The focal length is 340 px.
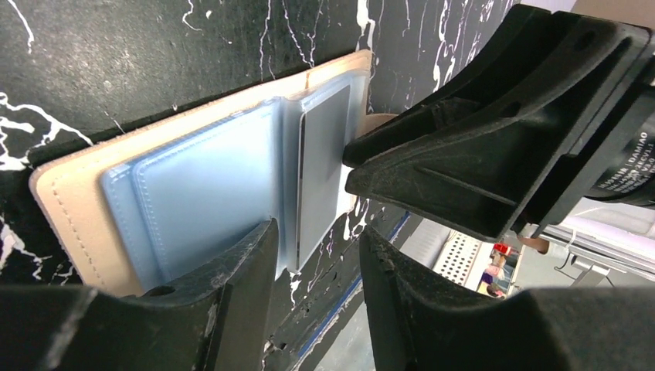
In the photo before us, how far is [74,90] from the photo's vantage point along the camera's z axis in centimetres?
7.8

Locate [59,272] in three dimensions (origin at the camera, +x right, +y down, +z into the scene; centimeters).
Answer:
(-7.1, 2.3, 9.0)

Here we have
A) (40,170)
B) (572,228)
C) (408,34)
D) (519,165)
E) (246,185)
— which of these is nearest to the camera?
(40,170)

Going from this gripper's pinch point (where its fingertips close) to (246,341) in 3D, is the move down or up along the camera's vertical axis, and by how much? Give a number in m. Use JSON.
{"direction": "down", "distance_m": 0.023}

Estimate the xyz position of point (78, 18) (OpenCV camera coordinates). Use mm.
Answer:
(-54, -38, 73)

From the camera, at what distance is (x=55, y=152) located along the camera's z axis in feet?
0.259

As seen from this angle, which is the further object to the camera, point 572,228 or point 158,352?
point 572,228

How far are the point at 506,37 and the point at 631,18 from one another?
0.046 meters

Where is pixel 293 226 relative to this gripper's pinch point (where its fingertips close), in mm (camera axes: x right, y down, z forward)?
(-11, 1, 14)

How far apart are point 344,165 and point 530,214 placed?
0.327 ft

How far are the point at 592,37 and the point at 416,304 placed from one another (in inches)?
5.06

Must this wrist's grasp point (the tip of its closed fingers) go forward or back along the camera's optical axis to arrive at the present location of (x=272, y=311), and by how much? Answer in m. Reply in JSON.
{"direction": "forward", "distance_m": 0.055}

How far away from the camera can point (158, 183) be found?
3.79 inches

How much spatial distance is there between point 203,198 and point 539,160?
0.137 metres

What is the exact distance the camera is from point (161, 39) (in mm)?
90

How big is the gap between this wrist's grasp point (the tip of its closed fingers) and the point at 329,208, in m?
0.049

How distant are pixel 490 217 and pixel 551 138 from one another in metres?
0.046

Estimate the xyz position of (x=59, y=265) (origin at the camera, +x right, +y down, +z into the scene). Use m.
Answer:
(-0.071, 0.021, 0.089)

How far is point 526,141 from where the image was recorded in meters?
0.146

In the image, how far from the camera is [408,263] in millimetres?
97

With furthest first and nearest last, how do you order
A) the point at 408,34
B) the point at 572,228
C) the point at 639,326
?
the point at 572,228, the point at 408,34, the point at 639,326

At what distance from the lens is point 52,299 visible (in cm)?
3.2

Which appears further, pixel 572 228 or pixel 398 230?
pixel 572 228

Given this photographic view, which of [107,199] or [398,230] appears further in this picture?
[398,230]

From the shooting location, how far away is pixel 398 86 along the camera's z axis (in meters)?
0.241

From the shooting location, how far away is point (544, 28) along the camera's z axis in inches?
6.25

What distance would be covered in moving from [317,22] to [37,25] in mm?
99
